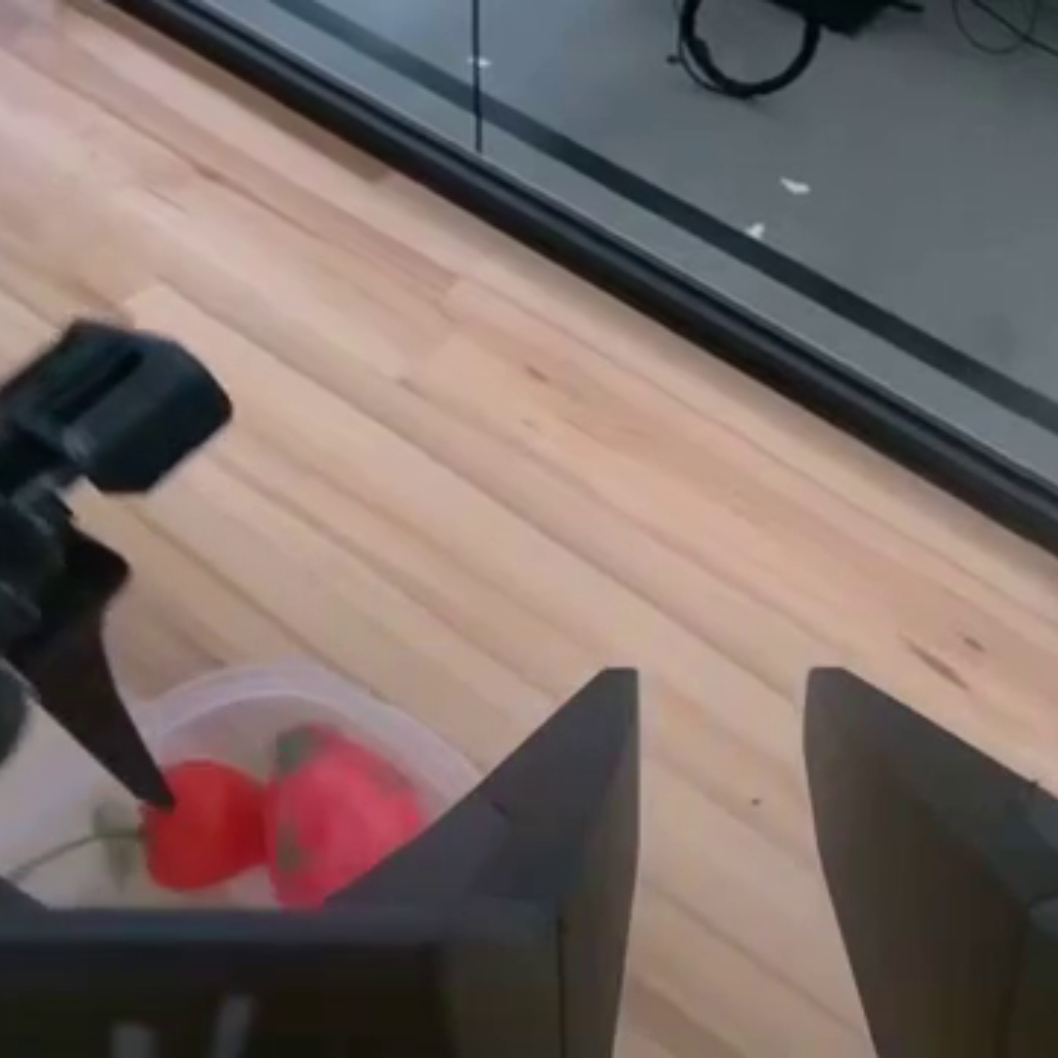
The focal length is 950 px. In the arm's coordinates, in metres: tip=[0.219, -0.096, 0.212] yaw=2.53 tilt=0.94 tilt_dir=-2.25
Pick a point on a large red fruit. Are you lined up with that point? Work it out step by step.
Large red fruit: pixel (342, 797)
Where the gripper would land if lowered straight down: (603, 988)
Offset right in the image ≈ -0.081 m
Offset up in the image ≈ 0.041 m
Image right, in the arm's axes = (cos(yaw), sin(yaw)) = (cos(2.53), sin(2.53)) = (-0.819, 0.574)
Image up, in the arm's axes = (-sin(yaw), cos(yaw)) = (-0.574, -0.819)
Move = offset right * image right + offset up * image up = -0.081 * (-0.819, 0.574) + 0.041 * (-0.574, -0.819) = (0.043, -0.080) m
New position = tip + move = (0.219, -0.096) + (0.043, -0.080) = (0.262, -0.176) m
Length of the move = sqrt(0.043^2 + (-0.080)^2) = 0.091 m
Lined up (within 0.02 m)? 0.091 >= 0.02, so no
